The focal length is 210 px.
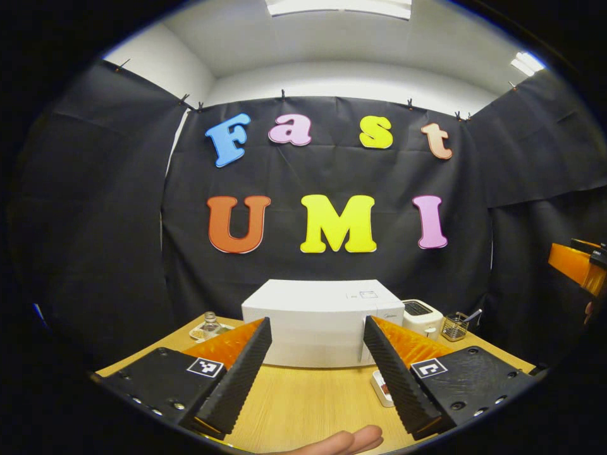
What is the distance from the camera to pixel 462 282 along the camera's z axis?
28.61 inches

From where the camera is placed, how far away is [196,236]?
0.836m

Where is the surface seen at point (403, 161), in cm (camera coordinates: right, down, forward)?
(48.9, -38.0, 87.3)

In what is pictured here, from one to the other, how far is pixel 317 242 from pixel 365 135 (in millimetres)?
668

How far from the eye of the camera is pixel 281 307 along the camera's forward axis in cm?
42.5

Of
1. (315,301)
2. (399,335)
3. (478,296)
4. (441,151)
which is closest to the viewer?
(399,335)

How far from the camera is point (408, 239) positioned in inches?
31.75

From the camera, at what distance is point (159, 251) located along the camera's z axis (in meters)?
0.755

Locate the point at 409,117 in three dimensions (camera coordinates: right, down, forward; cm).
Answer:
(61.0, -75.3, 91.6)

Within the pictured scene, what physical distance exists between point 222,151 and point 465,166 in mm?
1304

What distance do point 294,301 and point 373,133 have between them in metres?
0.970

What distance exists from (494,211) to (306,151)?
104.6 cm

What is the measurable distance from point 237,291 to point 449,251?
3.315ft

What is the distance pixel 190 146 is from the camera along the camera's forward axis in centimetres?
88.1

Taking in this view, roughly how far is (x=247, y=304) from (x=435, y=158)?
1115 millimetres

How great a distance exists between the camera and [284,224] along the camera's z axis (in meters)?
0.881

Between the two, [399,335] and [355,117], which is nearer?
[399,335]

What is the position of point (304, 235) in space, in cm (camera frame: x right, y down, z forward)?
(0.4, 3.9, 87.6)

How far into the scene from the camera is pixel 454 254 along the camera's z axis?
763 mm

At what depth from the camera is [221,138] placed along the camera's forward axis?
90.6 centimetres

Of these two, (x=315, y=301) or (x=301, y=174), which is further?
(x=301, y=174)

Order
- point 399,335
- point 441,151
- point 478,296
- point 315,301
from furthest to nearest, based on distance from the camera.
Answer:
point 441,151
point 478,296
point 315,301
point 399,335

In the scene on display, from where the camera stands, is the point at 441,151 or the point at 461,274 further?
the point at 441,151
